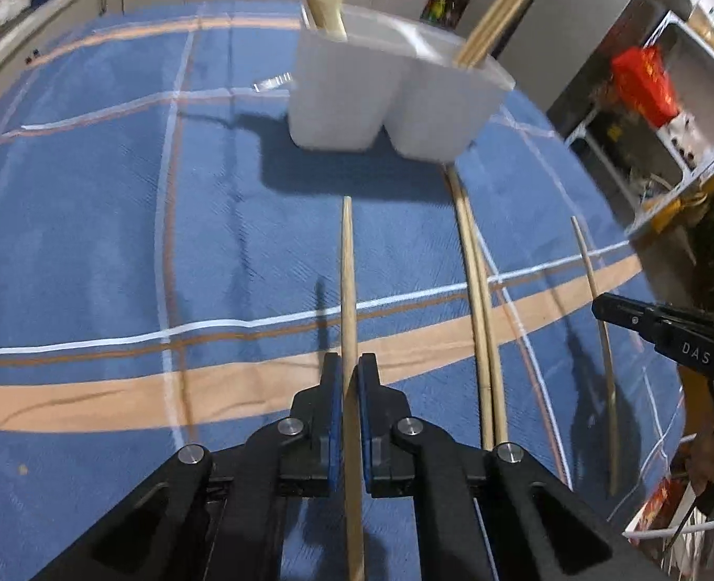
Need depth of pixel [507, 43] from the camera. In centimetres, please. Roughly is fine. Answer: Estimated at 117 centimetres.
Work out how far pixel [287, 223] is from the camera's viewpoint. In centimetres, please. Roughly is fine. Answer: It's 19 centimetres away.
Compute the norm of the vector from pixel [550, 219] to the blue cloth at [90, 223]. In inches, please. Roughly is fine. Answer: Around 15 inches.
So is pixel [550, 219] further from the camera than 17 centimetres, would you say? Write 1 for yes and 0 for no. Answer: 1
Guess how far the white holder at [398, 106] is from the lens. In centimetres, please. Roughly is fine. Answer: Maybe 20 centimetres.
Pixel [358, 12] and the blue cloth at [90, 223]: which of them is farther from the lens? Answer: Probably pixel [358, 12].
